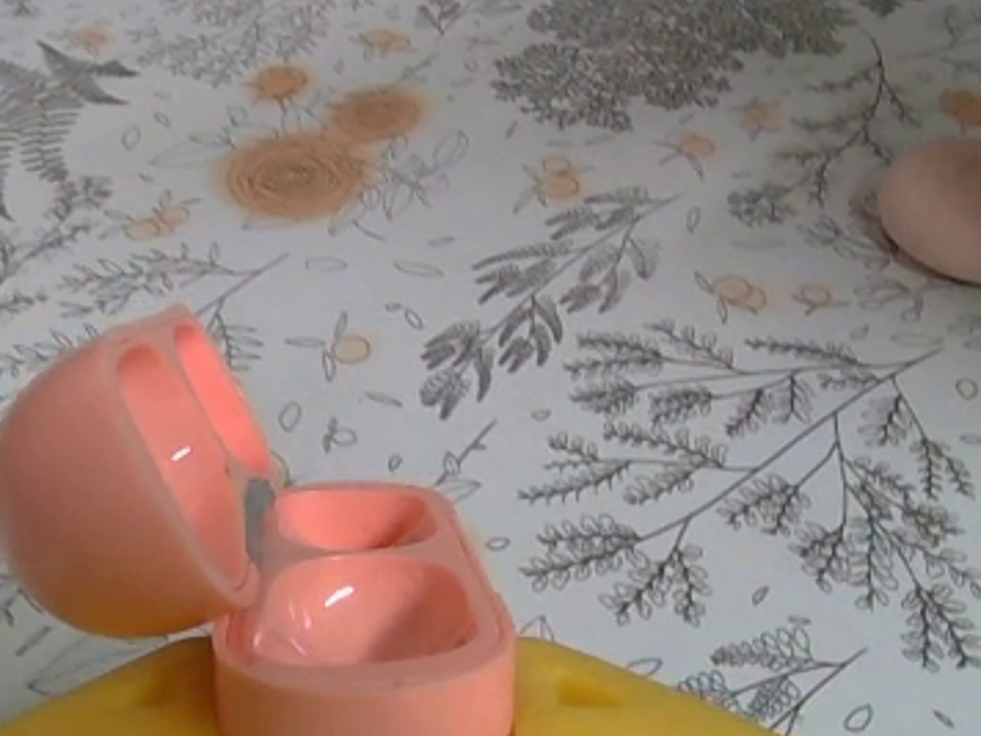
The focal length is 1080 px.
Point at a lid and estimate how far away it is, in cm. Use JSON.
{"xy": [130, 461], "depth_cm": 6.5}
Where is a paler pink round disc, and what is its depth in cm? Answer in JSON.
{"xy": [976, 208], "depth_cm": 26.7}
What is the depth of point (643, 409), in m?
0.244
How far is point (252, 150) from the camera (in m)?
0.333
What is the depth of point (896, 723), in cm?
18.5
